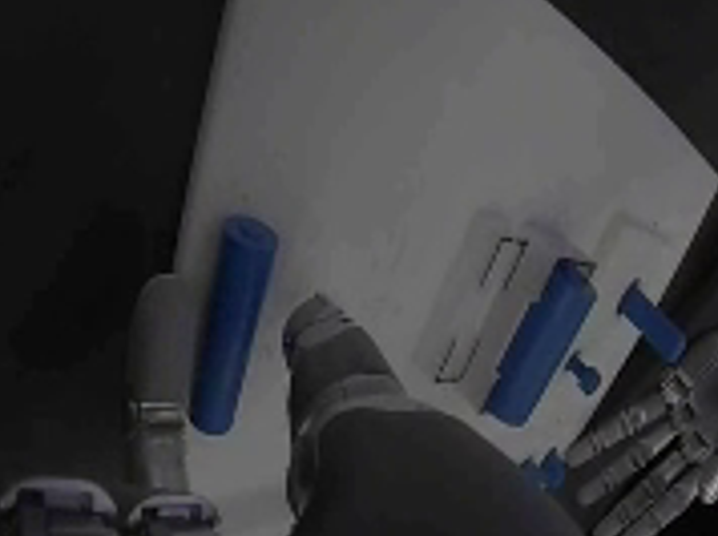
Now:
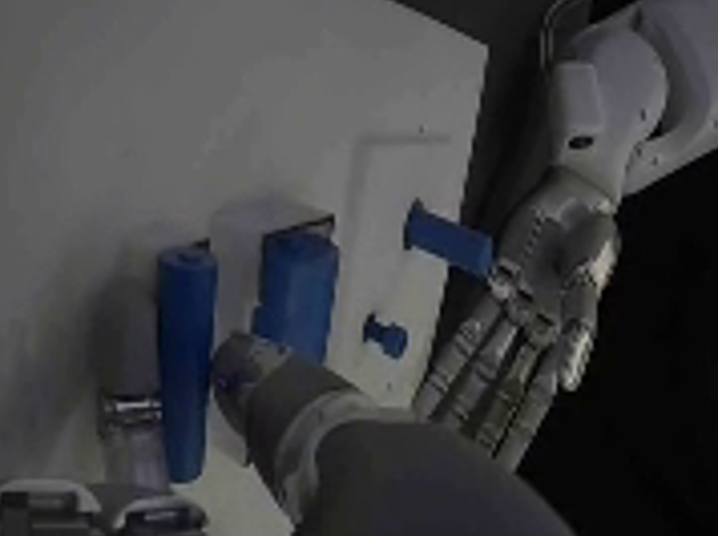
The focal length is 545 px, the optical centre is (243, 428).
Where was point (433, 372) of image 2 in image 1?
[593, 431]
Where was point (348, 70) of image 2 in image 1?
[628, 158]
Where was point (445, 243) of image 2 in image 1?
[647, 323]
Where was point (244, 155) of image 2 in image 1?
[550, 190]
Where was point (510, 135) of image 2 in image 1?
[713, 258]
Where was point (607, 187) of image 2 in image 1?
out of view
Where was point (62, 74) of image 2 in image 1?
[483, 82]
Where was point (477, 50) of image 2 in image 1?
[712, 177]
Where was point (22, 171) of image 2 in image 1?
[440, 133]
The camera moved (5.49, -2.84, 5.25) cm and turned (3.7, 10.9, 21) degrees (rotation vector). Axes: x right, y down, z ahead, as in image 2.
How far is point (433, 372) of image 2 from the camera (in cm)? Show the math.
Match in image 1: (593, 431)
Lens distortion: too large to triangulate
Estimated depth ≈ 39.2 cm
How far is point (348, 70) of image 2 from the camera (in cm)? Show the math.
Match in image 1: (628, 158)
Lens distortion: too large to triangulate
Estimated depth ≈ 20.3 cm
